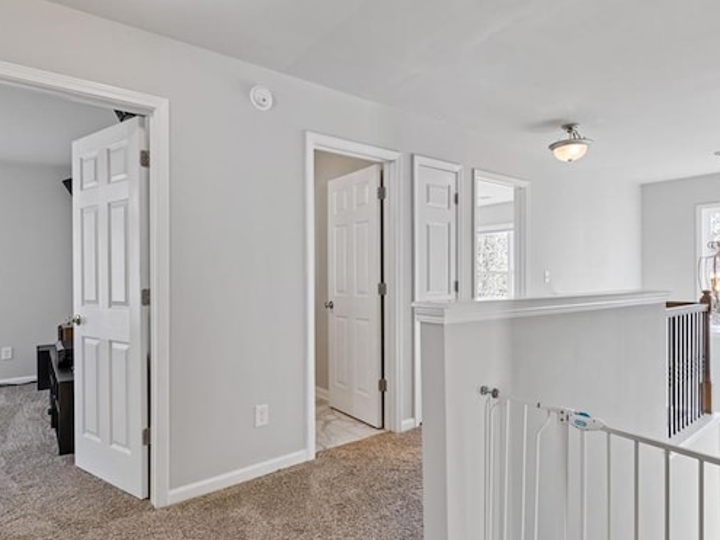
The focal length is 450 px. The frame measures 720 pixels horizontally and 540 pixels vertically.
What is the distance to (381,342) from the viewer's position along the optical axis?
3.50 m

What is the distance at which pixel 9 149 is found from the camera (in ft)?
14.9

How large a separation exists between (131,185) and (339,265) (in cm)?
194

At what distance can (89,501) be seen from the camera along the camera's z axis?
7.58ft

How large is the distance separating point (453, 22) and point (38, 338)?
554 centimetres

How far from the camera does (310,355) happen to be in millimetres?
2859

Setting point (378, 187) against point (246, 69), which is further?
point (378, 187)

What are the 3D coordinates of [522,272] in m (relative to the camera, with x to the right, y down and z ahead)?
(1.58, 0.03, 4.46)

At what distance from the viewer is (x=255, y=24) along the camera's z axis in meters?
2.20

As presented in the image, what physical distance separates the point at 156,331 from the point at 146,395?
0.35m

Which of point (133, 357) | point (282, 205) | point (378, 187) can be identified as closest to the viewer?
point (133, 357)

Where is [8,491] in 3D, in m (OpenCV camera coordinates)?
(-1.93, 1.21, 2.41)

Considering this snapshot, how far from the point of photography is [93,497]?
2354mm

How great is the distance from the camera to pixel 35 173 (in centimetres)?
518

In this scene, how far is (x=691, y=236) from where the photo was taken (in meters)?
5.74

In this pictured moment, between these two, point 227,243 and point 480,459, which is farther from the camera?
point 227,243

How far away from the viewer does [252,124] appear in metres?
2.63

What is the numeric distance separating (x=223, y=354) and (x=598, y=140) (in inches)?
152

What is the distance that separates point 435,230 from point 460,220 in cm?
32

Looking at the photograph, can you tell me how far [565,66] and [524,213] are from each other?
196 cm

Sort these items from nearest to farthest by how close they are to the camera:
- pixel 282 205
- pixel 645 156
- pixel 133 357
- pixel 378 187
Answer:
pixel 133 357 < pixel 282 205 < pixel 378 187 < pixel 645 156

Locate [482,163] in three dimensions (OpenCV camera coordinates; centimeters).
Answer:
(107, -94, 405)

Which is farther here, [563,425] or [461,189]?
[461,189]
